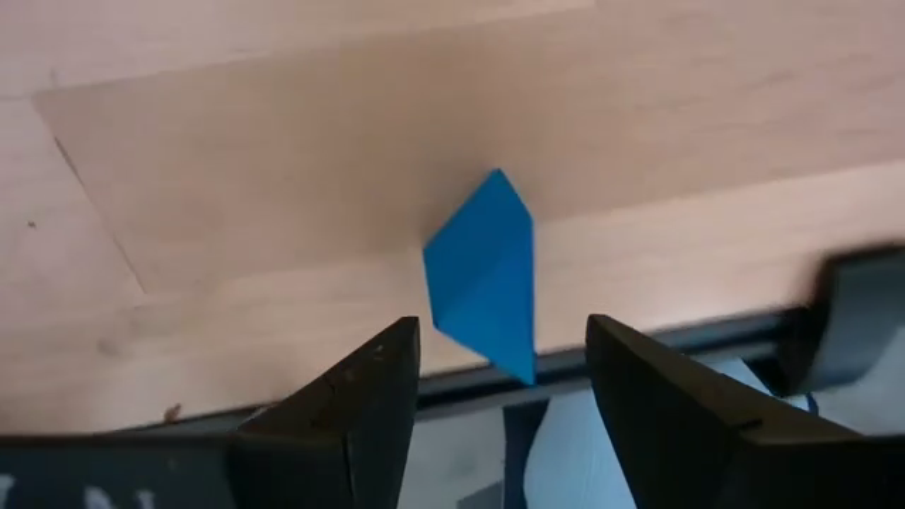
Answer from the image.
Q1. to point at the blue block seen at (478, 252) how must the gripper move in left right and up down
Measure in cm.
A1. 0.5 centimetres to the left, then 2.4 centimetres up

